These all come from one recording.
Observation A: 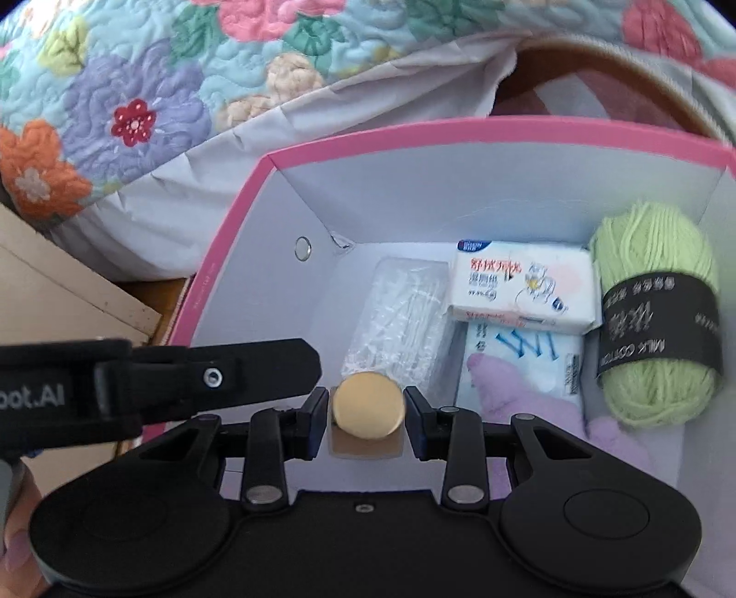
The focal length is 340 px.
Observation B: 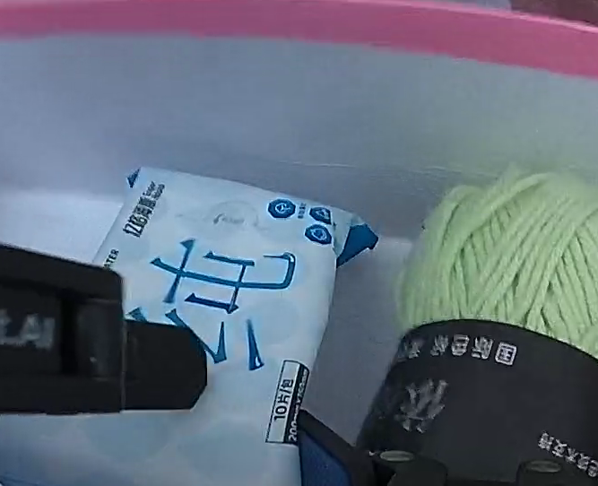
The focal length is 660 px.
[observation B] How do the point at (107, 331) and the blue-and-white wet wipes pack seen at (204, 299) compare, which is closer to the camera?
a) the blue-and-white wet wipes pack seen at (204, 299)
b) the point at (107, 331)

b) the point at (107, 331)

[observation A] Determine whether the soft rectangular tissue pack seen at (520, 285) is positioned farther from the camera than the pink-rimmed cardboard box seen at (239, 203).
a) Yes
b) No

b) No

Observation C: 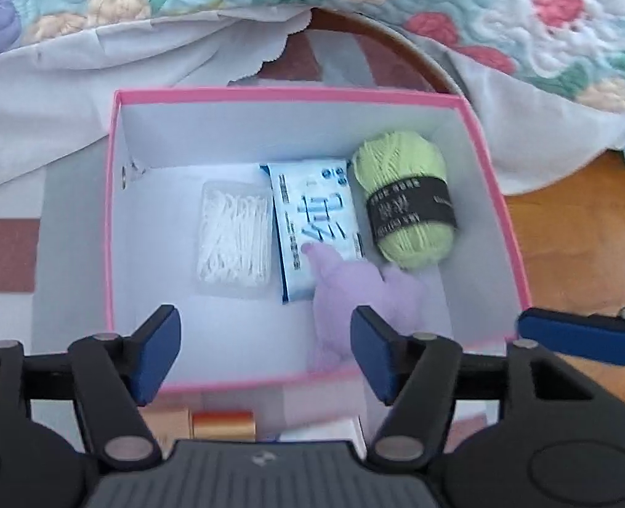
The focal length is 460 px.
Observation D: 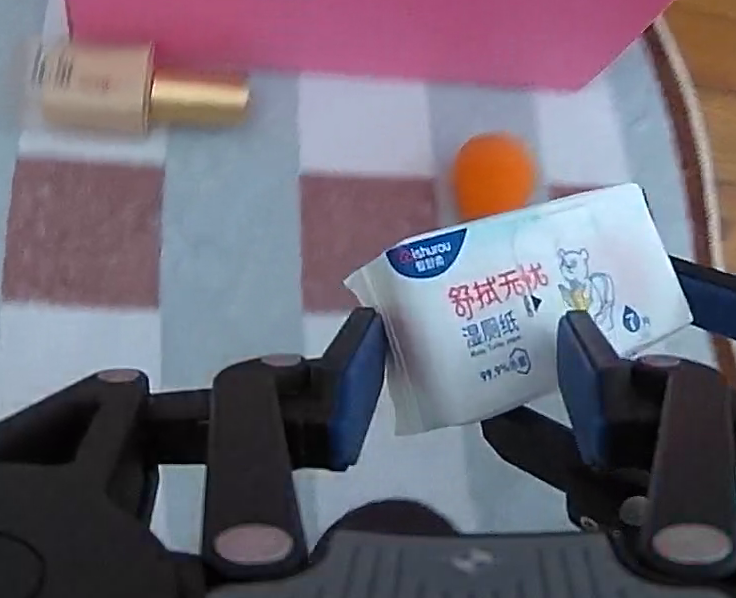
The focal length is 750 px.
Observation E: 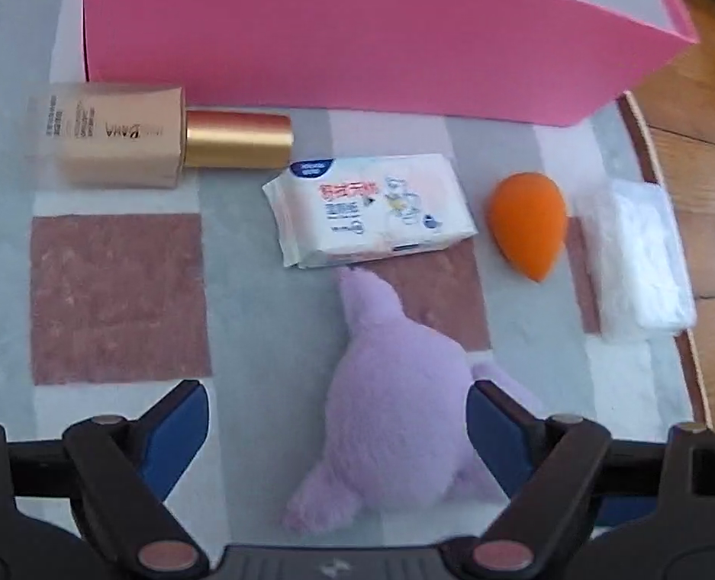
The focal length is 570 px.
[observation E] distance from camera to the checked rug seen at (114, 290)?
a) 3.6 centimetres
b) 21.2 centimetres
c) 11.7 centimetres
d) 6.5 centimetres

b) 21.2 centimetres

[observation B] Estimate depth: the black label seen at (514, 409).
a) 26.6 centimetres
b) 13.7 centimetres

b) 13.7 centimetres

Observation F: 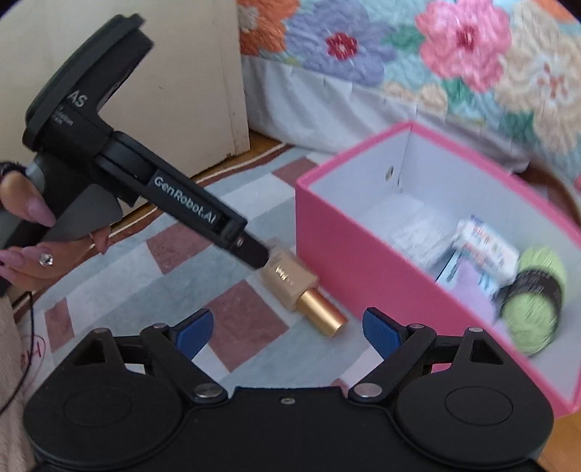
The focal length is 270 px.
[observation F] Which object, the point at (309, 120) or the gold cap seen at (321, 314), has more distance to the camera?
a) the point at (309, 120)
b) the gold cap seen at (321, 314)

a) the point at (309, 120)

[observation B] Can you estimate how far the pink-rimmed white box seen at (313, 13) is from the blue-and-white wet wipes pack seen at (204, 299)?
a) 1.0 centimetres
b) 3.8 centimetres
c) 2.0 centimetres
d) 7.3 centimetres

d) 7.3 centimetres

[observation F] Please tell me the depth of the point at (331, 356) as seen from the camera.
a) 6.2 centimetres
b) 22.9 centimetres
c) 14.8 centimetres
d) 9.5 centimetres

b) 22.9 centimetres

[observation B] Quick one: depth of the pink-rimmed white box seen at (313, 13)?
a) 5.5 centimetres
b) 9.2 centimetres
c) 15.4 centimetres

c) 15.4 centimetres

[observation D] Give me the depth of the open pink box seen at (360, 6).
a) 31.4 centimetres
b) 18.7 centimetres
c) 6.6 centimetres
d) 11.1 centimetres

a) 31.4 centimetres

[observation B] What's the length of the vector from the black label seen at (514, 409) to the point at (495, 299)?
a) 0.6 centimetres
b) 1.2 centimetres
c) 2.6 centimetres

c) 2.6 centimetres

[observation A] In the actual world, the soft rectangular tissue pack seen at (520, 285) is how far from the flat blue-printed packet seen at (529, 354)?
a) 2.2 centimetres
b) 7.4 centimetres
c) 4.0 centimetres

c) 4.0 centimetres

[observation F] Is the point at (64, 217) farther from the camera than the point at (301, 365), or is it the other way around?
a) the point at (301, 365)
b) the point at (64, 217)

a) the point at (301, 365)

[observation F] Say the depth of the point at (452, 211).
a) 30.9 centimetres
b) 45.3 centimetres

a) 30.9 centimetres

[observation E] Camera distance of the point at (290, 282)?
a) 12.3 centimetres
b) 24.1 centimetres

b) 24.1 centimetres

